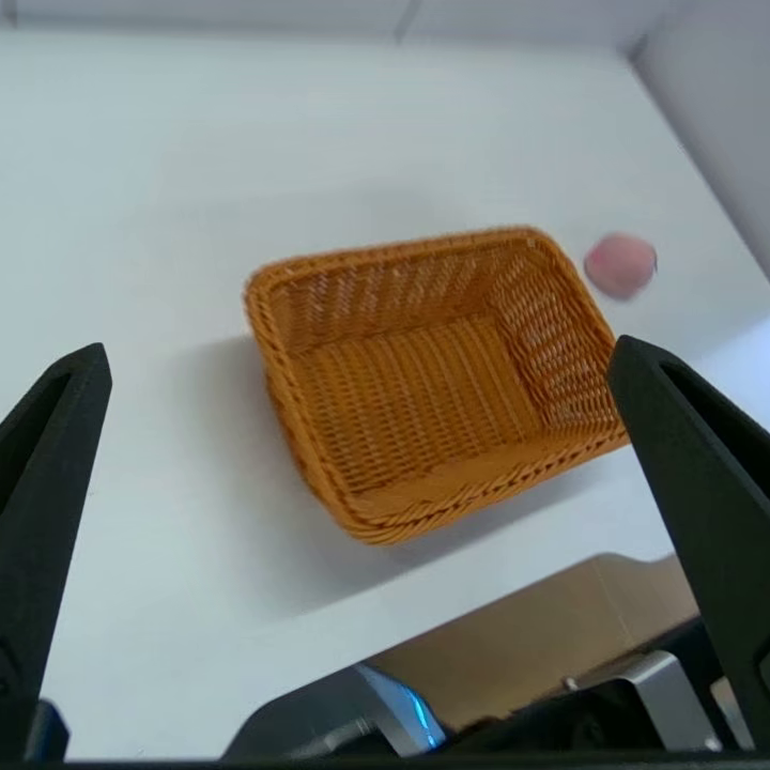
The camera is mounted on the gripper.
Input: answer left or right: which way must the peach move to be horizontally centred in the image?
Output: left
Input: quick one: does the peach move right or left to get to the basket near <425, 373>?
Output: left
Input: Is the basket near <425, 373> narrow enough to fit between fingers with a 10 in opening? Reply YES or NO.
Output: YES
